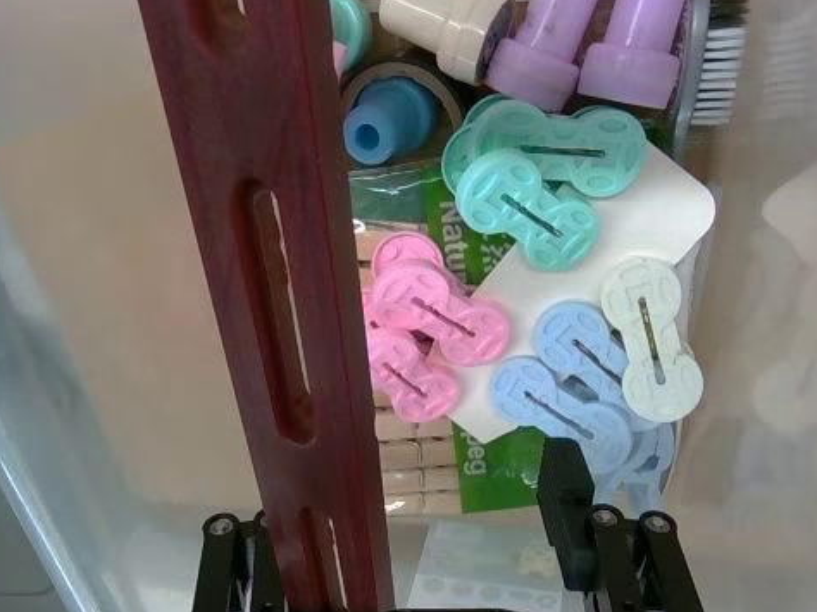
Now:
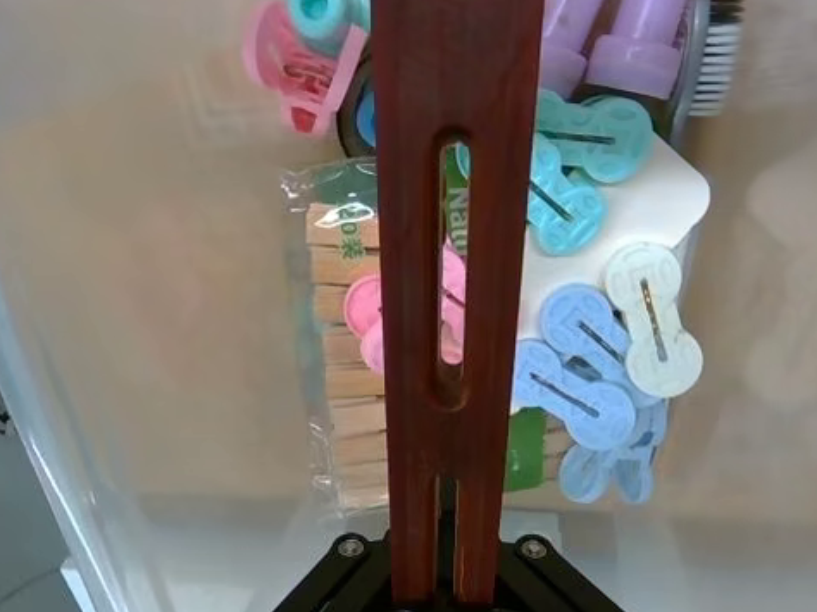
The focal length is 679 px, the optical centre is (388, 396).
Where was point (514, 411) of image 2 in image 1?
[509, 430]
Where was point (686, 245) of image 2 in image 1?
[692, 262]
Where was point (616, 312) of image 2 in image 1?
[613, 331]
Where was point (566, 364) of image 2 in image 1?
[562, 383]
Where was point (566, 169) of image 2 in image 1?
[552, 184]
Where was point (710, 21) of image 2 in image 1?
[710, 24]
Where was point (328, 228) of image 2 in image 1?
hidden
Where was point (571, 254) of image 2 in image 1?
[564, 270]
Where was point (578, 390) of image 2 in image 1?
[572, 411]
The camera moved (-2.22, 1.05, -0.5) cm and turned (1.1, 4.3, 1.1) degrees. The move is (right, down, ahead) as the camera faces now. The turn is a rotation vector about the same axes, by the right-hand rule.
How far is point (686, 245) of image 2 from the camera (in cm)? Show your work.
In image 1: (692, 262)
Lens distortion: small
Without the rotation = (692, 262) rotated by (-1.1, -4.3, -1.1) degrees = (629, 274)
Parallax in x = 629 - 686 = -57 px
Pixels from centre = 629 - 388 = 241 px
Depth = (focal length * move right - pixels from centre * move ahead) / parallax = (679 * (-2.22) - 241 * (-0.5)) / (-57) = (-1507.38 - (-120.5)) / (-57) = -1386.88 / (-57) = 24.3 cm
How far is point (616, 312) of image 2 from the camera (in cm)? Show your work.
In image 1: (613, 331)
Lens distortion: small
Without the rotation = (613, 331) rotated by (-1.1, -4.3, -1.1) degrees = (556, 342)
Parallax in x = 556 - 616 = -60 px
Pixels from centre = 556 - 388 = 168 px
Depth = (focal length * move right - pixels from centre * move ahead) / parallax = (679 * (-2.22) - 168 * (-0.5)) / (-60) = (-1507.38 - (-84)) / (-60) = -1423.38 / (-60) = 23.7 cm
